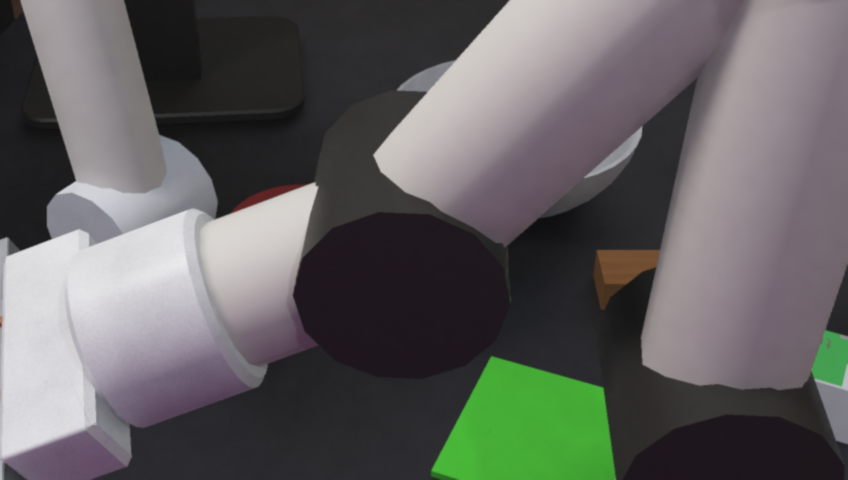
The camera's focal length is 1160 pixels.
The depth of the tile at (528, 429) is 0.64 metres.
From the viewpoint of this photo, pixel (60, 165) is 0.85 metres away.
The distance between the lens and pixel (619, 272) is 0.73 metres.
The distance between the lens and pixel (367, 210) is 0.38 metres.
